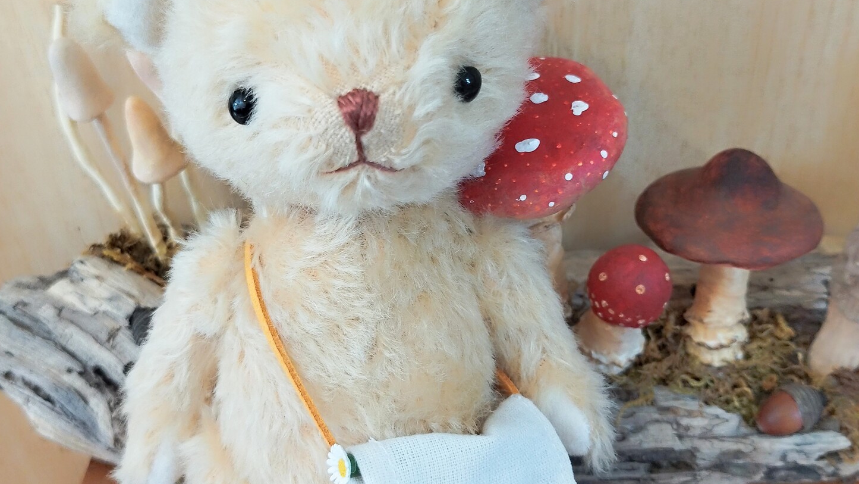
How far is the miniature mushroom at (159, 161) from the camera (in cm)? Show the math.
Opposite edges: (130, 97), (177, 242)
Actual span ≈ 5.2 cm
Apparent span = √((177 - 130)² + (242 - 97)²) = 152 px
Focal length ≈ 990 px
Distance = focal length · actual span / apparent span = 990 · 5.2 / 152 = 33.9 cm
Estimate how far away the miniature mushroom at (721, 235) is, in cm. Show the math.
Opposite edges: (669, 173), (740, 357)
Actual span ≈ 6.6 cm
Apparent span = √((740 - 669)² + (357 - 173)²) = 197 px
Distance = focal length · actual span / apparent span = 990 · 6.6 / 197 = 33.2 cm
